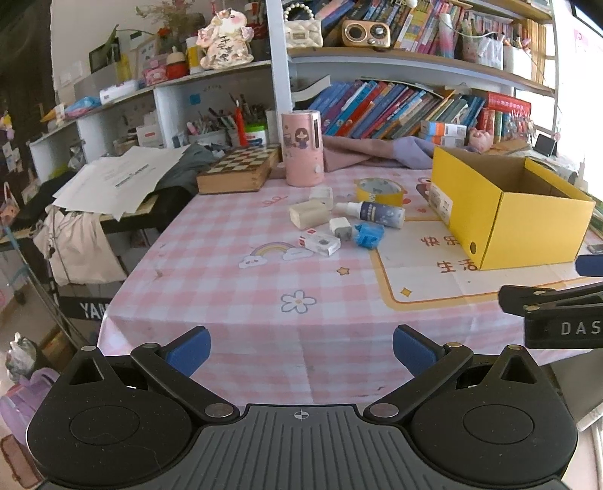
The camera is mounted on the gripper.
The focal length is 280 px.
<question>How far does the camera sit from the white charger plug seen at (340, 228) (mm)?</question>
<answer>402 millimetres.</answer>
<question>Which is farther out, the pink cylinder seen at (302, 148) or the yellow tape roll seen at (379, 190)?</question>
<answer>The pink cylinder.</answer>
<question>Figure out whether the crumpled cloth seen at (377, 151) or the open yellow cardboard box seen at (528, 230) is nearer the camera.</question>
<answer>The open yellow cardboard box.</answer>
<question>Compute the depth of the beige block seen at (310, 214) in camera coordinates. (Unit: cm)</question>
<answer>44.2 centimetres.</answer>
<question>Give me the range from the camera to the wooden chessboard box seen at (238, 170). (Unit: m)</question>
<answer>0.587 metres.</answer>
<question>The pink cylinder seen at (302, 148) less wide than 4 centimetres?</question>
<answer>No.</answer>
